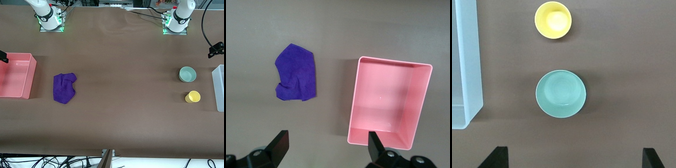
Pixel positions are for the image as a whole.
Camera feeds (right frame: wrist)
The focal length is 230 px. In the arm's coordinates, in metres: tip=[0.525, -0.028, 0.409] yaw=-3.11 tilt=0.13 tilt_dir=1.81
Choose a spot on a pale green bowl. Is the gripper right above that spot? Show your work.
Pale green bowl: pixel (560, 93)
Spot straight below the gripper: (582, 55)
Error right in the picture ≈ -0.059 m
Error up in the picture ≈ -0.100 m
Picture right, in the arm's axes = (cos(yaw), sin(yaw)) = (cos(-3.11), sin(-3.11)) = (-1.000, -0.032)
Picture up, in the arm's axes = (-sin(yaw), cos(yaw)) = (0.032, -1.000)
Move = error right × picture right + error up × picture up = -0.059 × (-1.000, -0.032) + (-0.100) × (0.032, -1.000) = (0.056, 0.102) m
Goal = tip + move = (0.525, -0.028) + (0.056, 0.102) = (0.581, 0.074) m
Distance to move = √(0.056² + 0.102²) = 0.116 m
Lined up (within 0.02 m)? 0.116 ≥ 0.02, so no
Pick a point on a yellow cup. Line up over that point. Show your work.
Yellow cup: pixel (553, 20)
Spot straight below the gripper: (582, 55)
Error right in the picture ≈ -0.068 m
Error up in the picture ≈ 0.087 m
Picture right, in the arm's axes = (cos(yaw), sin(yaw)) = (cos(-3.11), sin(-3.11)) = (-1.000, -0.032)
Picture up, in the arm's axes = (-sin(yaw), cos(yaw)) = (0.032, -1.000)
Move = error right × picture right + error up × picture up = -0.068 × (-1.000, -0.032) + 0.087 × (0.032, -1.000) = (0.071, -0.085) m
Goal = tip + move = (0.525, -0.028) + (0.071, -0.085) = (0.596, -0.113) m
Distance to move = √(0.071² + (-0.085)²) = 0.111 m
Lined up before moving (within 0.02 m)? 0.111 ≥ 0.02, so no
